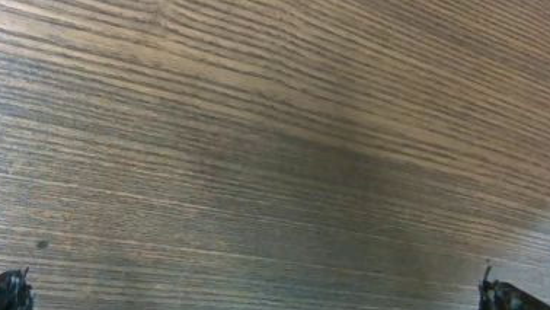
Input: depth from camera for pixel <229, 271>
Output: The depth is 16.6 cm.
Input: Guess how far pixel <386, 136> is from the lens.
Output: I'd say 18.5 cm.
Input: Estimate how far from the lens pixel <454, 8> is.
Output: Roughly 18.9 cm from the viewpoint.
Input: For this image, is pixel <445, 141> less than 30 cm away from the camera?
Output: yes
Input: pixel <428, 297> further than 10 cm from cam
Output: yes
